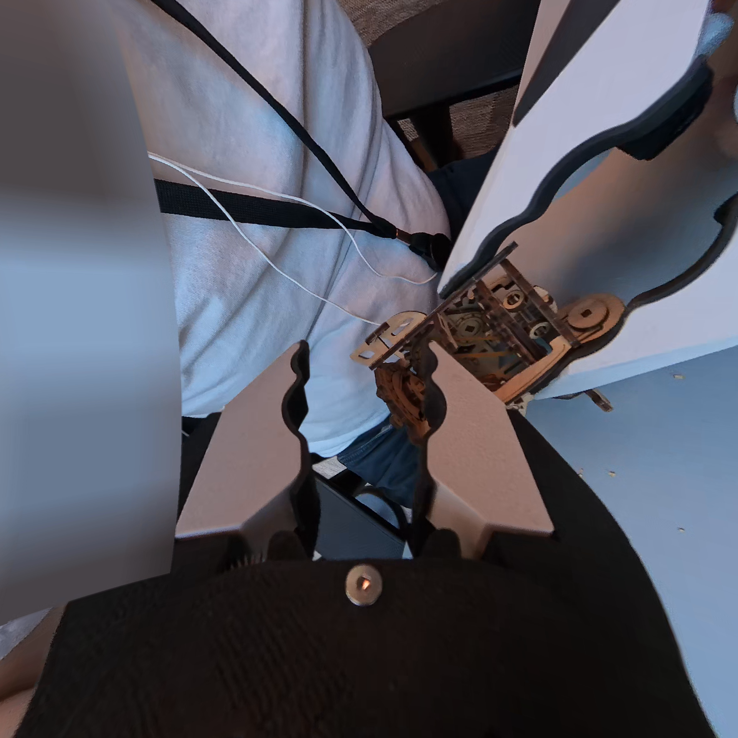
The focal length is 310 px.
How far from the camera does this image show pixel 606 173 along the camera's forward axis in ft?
0.517

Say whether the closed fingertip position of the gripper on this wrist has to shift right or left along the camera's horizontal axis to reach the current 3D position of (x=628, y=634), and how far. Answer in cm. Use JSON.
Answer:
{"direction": "right", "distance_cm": 4.2}

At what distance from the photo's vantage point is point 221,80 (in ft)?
0.556

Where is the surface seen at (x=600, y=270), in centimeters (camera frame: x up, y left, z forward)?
(5.0, -11.9, 15.9)

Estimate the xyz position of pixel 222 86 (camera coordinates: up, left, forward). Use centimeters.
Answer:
(15.5, 8.1, 17.0)

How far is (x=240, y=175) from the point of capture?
184mm

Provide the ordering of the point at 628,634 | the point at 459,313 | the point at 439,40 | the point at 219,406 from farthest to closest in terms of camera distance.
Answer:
the point at 439,40 > the point at 219,406 > the point at 459,313 > the point at 628,634

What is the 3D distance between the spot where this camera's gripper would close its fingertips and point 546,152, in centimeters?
9.7

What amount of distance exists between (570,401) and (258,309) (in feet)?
0.672

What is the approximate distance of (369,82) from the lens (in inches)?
8.92

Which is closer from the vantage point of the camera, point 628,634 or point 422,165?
point 628,634

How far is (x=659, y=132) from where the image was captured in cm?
9.3

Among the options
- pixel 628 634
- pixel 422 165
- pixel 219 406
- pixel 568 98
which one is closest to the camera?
pixel 628 634

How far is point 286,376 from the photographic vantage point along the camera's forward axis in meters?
0.108

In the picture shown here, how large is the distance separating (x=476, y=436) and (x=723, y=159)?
175mm

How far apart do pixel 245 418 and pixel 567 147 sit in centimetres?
12.2

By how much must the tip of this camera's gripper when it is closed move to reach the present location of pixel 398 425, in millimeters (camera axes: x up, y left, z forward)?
(-42, -17, 4)

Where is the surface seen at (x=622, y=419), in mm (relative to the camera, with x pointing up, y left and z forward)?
(-25, -125, 153)

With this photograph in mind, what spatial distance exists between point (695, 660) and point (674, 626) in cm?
1.4

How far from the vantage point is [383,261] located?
9.79 inches

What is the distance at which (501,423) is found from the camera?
0.288 feet

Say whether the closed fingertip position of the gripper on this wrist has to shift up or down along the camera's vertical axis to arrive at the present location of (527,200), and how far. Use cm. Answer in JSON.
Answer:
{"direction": "up", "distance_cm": 4.2}

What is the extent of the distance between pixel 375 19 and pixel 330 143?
1400 mm

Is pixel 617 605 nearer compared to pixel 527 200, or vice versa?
pixel 617 605

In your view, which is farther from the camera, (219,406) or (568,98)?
(219,406)

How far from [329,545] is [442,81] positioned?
54.7 cm

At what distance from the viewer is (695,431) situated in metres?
0.139
